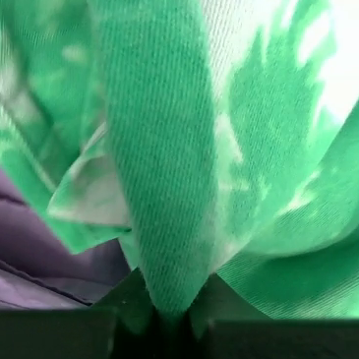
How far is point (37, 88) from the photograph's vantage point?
0.11 metres

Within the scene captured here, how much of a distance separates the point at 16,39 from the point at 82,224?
6.2cm

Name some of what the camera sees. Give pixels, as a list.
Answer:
- mint-green garment (270, 134)

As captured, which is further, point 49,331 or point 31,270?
point 31,270

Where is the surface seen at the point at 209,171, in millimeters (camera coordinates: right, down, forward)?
(6, -2, 84)

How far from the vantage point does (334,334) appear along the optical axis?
3.2 centimetres

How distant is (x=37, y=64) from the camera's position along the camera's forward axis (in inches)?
4.16

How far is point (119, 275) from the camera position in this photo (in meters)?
0.23

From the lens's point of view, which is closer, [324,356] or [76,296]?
[324,356]

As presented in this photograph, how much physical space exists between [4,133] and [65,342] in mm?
91

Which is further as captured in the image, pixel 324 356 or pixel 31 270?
pixel 31 270

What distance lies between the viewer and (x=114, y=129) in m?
0.08

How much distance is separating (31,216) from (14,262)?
1.16 inches

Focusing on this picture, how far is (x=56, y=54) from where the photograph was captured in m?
0.10

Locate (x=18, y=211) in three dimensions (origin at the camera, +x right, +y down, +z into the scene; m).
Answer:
(-0.091, 0.018, 0.214)

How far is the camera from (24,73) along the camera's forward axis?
10.6 centimetres

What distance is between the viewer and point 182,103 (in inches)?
3.14
